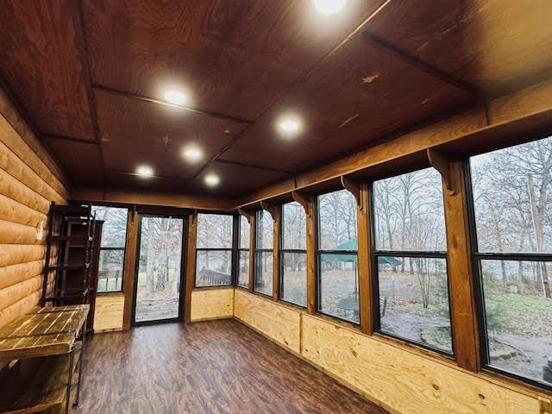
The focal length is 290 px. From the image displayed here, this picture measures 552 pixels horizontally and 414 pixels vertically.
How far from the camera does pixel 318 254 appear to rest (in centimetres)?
396

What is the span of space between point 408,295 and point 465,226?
88 centimetres

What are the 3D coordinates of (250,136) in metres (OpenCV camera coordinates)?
(-0.24, -0.67, 2.80)

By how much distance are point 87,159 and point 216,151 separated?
1683mm

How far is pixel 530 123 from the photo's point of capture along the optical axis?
6.12ft

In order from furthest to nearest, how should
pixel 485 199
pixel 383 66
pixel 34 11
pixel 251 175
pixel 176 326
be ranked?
pixel 176 326 > pixel 251 175 > pixel 485 199 > pixel 383 66 > pixel 34 11

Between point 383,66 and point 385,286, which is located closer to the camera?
point 383,66

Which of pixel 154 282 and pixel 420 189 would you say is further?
pixel 154 282

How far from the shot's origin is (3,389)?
2168 mm

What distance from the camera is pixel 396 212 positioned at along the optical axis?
3.00m

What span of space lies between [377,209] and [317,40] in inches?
82.8

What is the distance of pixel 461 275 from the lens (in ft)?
7.44

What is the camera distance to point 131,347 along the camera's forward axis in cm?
433

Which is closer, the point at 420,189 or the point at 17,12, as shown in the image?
the point at 17,12

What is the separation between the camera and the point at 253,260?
18.4 ft

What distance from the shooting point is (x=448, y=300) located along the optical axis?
7.98ft

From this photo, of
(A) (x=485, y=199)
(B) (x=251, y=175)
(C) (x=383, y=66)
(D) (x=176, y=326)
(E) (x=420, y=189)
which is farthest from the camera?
(D) (x=176, y=326)

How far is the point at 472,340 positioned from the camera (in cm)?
217

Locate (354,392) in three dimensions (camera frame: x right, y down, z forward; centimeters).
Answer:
(80, 191, 302)

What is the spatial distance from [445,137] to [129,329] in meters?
5.57

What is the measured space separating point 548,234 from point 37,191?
4.39 metres

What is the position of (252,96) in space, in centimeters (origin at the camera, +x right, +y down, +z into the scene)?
(-16, -77, 204)

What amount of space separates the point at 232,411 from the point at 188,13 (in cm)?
308
